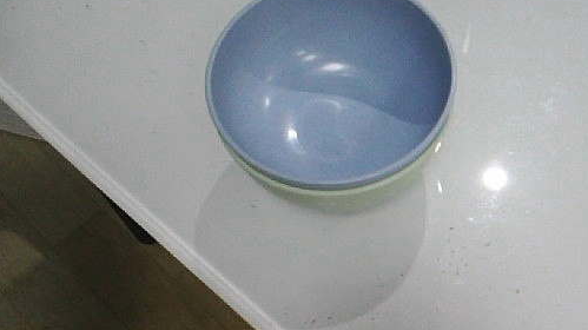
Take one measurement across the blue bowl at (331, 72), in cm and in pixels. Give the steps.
Real span: about 13.0 cm
Edge pixels: (206, 84), (453, 84)
Span in pixels = 453 - 206 = 247 px
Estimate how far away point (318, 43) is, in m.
0.359
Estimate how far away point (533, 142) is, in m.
0.373
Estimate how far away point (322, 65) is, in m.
0.366
